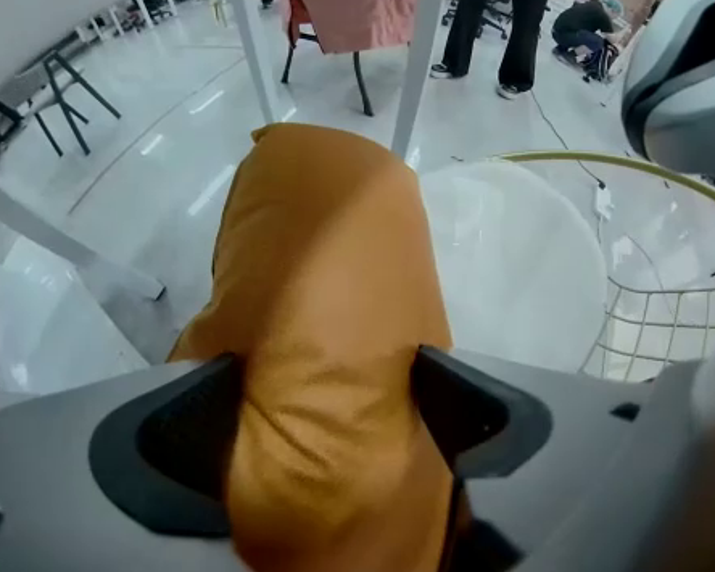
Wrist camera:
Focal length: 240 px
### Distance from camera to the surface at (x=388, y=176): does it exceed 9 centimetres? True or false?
true

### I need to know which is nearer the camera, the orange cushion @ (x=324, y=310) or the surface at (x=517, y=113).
the orange cushion @ (x=324, y=310)

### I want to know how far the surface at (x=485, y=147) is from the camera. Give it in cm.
about 90.0 centimetres

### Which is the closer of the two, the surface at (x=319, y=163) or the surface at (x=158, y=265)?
the surface at (x=319, y=163)

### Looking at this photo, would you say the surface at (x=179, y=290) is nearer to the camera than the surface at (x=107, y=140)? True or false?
true

